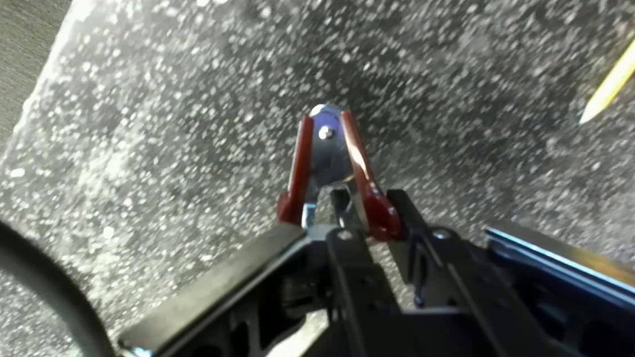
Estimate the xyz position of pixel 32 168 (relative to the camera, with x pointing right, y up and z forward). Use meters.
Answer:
(-0.132, 0.005, 0.186)

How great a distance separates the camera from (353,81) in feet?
0.61

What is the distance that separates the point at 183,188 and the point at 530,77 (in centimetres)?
17.4

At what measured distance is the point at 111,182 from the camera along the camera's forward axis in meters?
0.19

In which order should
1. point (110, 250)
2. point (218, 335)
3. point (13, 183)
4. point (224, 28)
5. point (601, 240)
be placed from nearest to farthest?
point (218, 335) → point (224, 28) → point (13, 183) → point (110, 250) → point (601, 240)

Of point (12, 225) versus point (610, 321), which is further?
point (12, 225)

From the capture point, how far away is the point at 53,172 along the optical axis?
0.617 ft

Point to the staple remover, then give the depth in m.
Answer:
(330,156), 0.170 m

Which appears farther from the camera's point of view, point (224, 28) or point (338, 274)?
point (224, 28)

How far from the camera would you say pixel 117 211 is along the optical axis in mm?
202

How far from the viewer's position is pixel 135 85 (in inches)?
6.86

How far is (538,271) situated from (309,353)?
6.7 cm

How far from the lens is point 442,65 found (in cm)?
18.8

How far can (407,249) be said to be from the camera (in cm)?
12.7

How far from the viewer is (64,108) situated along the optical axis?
0.17m

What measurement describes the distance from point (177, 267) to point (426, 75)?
16.2 centimetres

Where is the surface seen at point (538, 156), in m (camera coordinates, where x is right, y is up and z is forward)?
(0.115, 0.012, 0.218)

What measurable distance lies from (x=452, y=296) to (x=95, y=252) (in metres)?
0.19
